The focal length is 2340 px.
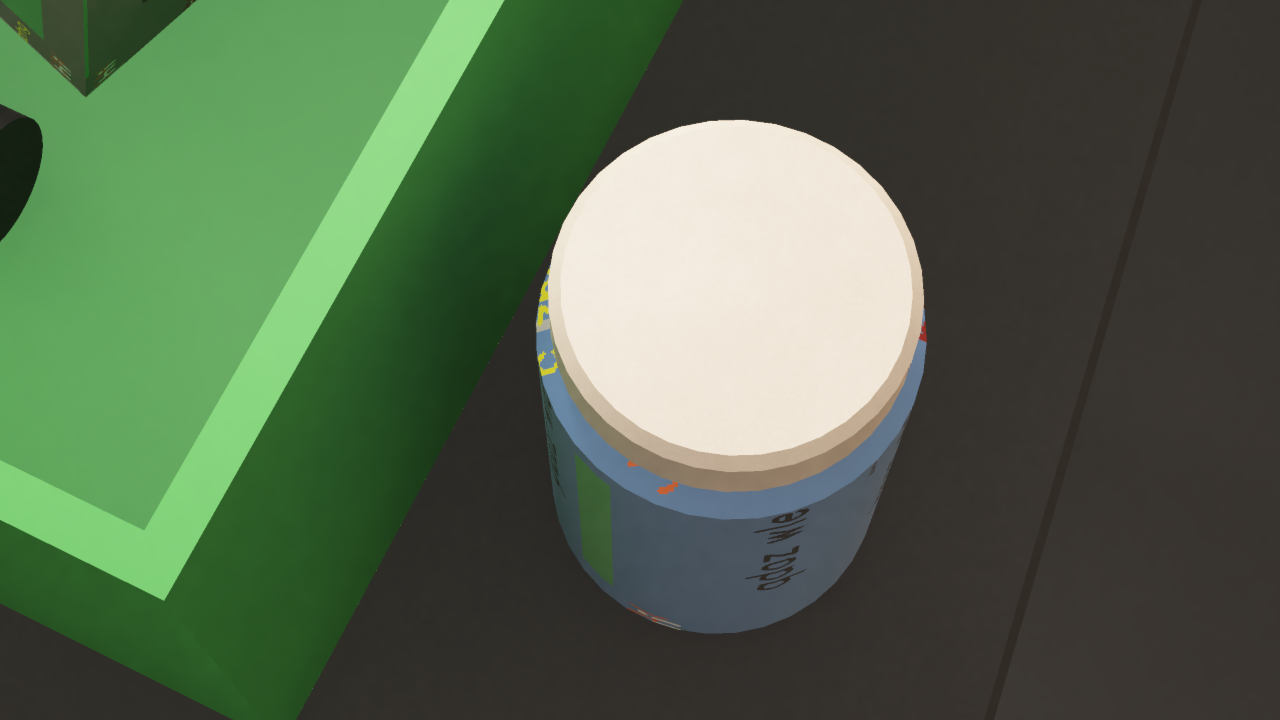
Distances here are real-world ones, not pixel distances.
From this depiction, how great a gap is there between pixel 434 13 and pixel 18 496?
0.19m

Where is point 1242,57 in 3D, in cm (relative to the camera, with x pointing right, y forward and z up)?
(32.8, 127.3, 16.5)

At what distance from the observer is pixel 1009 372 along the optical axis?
0.47 meters

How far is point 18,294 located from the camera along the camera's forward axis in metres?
0.47

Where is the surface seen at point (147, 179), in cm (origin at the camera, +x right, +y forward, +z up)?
(-10.2, 48.2, 3.7)

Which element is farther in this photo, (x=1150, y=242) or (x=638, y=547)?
(x=1150, y=242)

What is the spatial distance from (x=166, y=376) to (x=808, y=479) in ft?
0.52

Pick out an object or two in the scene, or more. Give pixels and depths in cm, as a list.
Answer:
- jar (726,371): 35.6 cm

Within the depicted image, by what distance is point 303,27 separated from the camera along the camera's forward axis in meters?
0.49

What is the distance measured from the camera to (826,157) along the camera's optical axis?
0.37 meters

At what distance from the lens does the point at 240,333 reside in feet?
1.55

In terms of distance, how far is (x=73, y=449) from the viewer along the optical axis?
463 millimetres

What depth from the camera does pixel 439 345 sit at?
1.397 ft

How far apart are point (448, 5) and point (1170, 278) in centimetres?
91.9

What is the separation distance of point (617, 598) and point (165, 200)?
0.13 meters

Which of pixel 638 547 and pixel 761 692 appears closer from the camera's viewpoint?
pixel 638 547

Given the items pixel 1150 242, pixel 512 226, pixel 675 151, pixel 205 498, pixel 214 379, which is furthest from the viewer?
pixel 1150 242

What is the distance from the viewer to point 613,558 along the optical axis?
420mm
